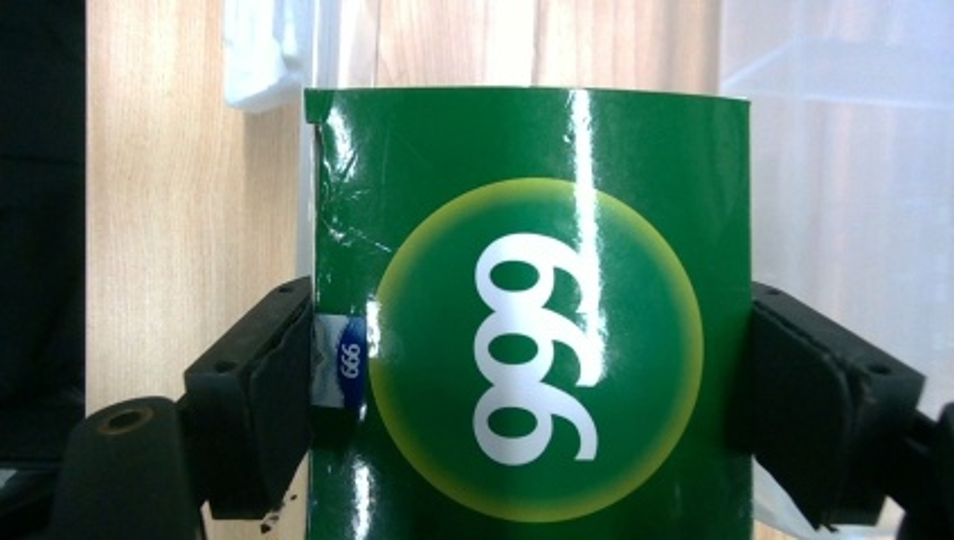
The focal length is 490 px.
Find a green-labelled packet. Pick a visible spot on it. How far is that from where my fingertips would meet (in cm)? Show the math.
Where the fingertips would meet: pixel (514, 307), depth ≈ 11.2 cm
Green-labelled packet: pixel (532, 235), depth ≈ 7.6 cm
Ahead = object depth - fingertip depth = 7.6 - 11.2 = -3.6 cm
Right of the fingertips ≈ 0.0 cm
Down from the fingertips ≈ -1.4 cm
Distance = √(ahead² + right² + down²) = √((-3.6)² + 0.0² + (-1.4)²) = 3.9 cm
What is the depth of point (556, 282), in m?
0.077
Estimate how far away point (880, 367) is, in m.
0.065
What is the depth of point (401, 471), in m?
0.081
